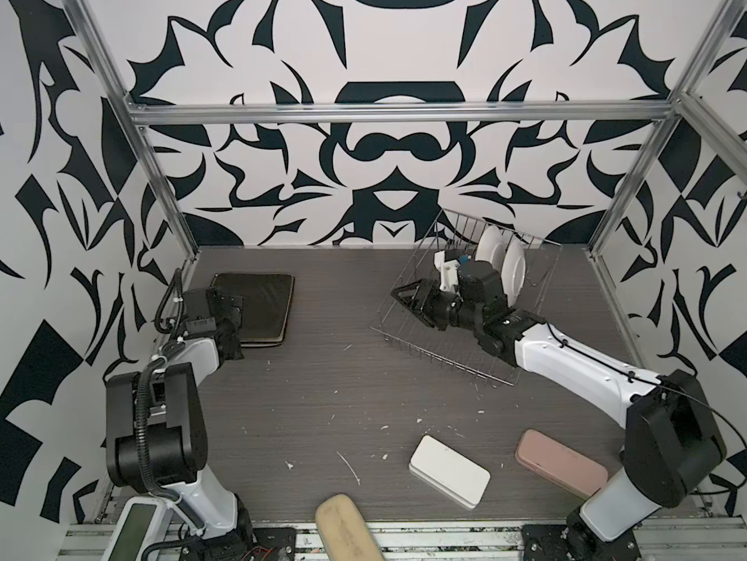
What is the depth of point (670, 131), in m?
0.982
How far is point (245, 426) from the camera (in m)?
0.902
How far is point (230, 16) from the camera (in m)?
0.826
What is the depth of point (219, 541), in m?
0.645
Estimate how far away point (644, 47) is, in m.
0.877
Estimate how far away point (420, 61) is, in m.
0.895
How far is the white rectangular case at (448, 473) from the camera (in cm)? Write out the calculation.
Edges: (437, 492), (459, 454)
Real size ≈ 7.9 cm
Apparent size = √((459 - 437)² + (492 - 454)²) = 44 px
Focal length ≈ 430 px
Depth = focal length · real size / apparent size = 430 · 7.9 / 44 = 77.2 cm
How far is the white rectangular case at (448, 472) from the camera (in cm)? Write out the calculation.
Edges: (413, 452), (483, 493)
Real size ≈ 14.3 cm
Apparent size = √((483 - 413)² + (493 - 452)²) = 81 px
Depth = focal length · real size / apparent size = 430 · 14.3 / 81 = 75.9 cm
